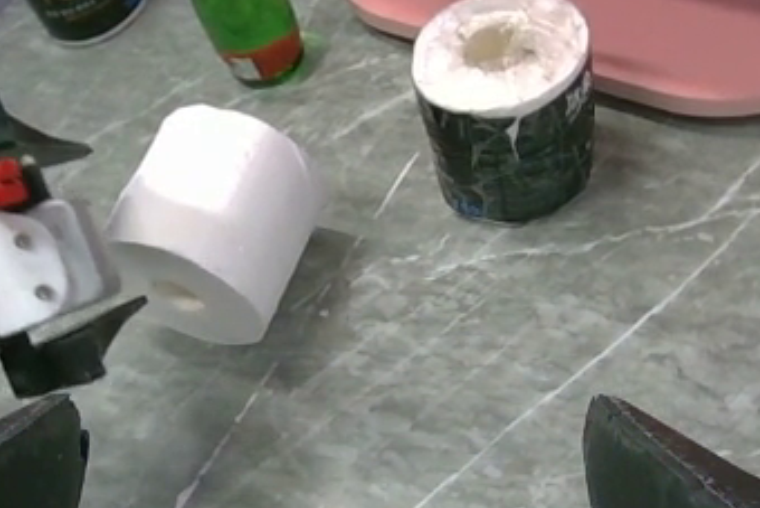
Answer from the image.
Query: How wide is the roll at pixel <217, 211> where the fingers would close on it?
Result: Roughly 10.5 centimeters.
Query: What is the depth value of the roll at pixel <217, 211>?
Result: Roughly 49.1 centimeters.
